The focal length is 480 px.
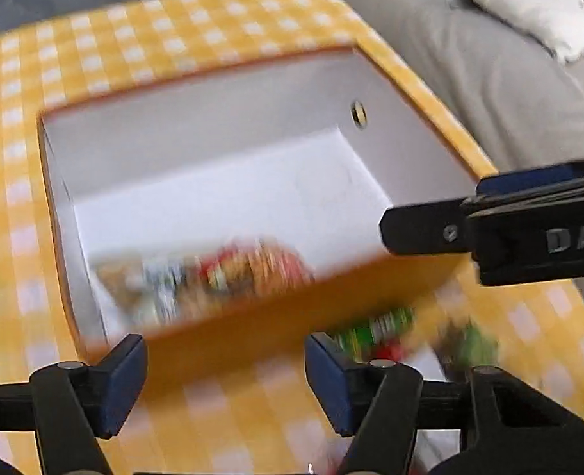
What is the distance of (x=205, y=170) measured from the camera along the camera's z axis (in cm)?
45.4

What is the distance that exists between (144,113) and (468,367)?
0.326 m

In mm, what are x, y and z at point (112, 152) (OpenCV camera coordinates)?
(-155, -74, 390)

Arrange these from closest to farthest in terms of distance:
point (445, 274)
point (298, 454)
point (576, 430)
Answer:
point (576, 430)
point (298, 454)
point (445, 274)

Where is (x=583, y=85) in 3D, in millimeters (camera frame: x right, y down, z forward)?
(478, -238, 642)

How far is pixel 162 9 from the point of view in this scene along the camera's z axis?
633 mm

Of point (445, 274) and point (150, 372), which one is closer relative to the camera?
point (150, 372)

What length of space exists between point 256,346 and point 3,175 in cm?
32.5

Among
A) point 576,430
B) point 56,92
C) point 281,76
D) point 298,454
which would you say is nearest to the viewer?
point 576,430

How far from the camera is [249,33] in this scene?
0.606m

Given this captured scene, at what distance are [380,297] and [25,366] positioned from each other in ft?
0.898

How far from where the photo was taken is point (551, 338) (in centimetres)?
38.9

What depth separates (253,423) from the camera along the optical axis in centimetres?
32.5

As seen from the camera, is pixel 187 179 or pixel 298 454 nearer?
pixel 298 454

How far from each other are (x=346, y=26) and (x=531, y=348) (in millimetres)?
499

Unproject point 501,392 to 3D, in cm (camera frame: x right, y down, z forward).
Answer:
(4.4, 3.2, 8.9)

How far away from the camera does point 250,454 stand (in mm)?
312

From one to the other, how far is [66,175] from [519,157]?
1.958 feet

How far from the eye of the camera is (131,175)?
422mm

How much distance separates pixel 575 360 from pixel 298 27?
54.0 centimetres

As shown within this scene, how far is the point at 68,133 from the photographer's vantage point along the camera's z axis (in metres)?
0.351

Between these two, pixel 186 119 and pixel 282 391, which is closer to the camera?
pixel 282 391

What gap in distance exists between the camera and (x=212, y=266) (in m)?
0.334
